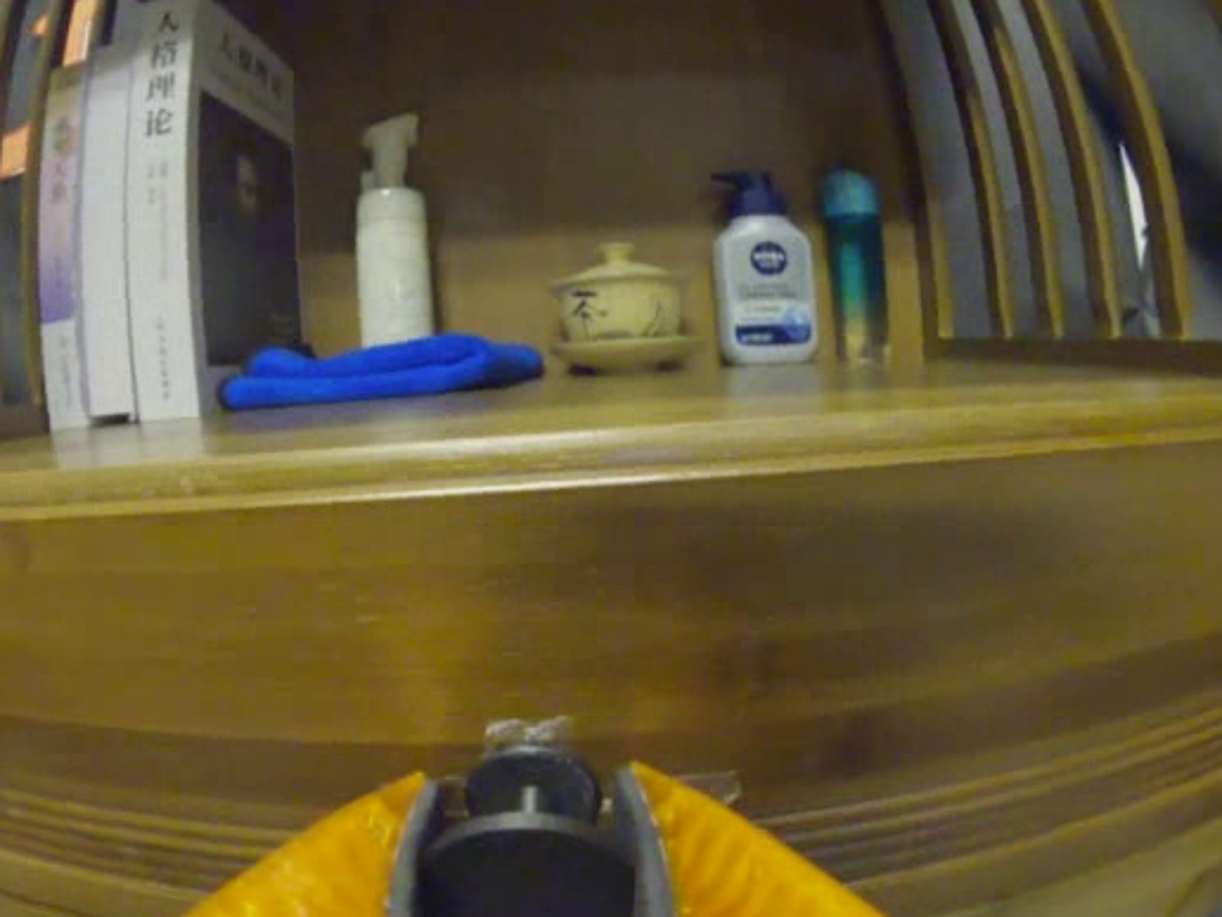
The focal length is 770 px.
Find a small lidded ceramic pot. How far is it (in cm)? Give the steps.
Location: (621, 304)
Opposite edges: (556, 311), (684, 301)
Size in pixels = sqrt((684 - 556)^2 + (311 - 301)^2) = 128 px
True size ≈ 7.3 cm
Distance = focal length * true size / size in pixels = 770 * 7.3 / 128 = 43.9 cm
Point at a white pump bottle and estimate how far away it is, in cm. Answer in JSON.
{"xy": [394, 238], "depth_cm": 42.6}
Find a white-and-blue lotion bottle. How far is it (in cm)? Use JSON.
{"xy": [763, 273], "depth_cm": 43.2}
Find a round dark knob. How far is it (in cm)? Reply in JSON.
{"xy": [526, 868], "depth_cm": 10.3}
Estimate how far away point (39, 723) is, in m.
0.149
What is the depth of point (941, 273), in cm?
42.6
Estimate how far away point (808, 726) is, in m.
0.143
